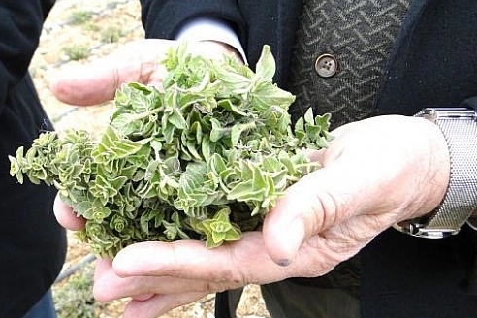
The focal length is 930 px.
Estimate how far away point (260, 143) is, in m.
0.51
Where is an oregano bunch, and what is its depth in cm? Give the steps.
Position in the image: (180, 155)
Endpoints: (20, 181), (329, 114)
Size in pixels = sqrt((329 - 20)**2 + (181 - 114)**2) = 316 px
True size ~ 17.7 cm
Distance from the camera = focal length * true size / size in pixels = 930 * 17.7 / 316 = 52.1 cm
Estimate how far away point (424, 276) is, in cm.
55.1
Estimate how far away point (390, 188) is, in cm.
48.0
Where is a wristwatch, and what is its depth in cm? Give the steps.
Position in the image: (460, 174)
Endpoints: (440, 238), (468, 109)
Size in pixels = sqrt((468 - 440)**2 + (238 - 109)**2) = 132 px
True size ~ 7.1 cm
Distance from the camera = focal length * true size / size in pixels = 930 * 7.1 / 132 = 50.0 cm
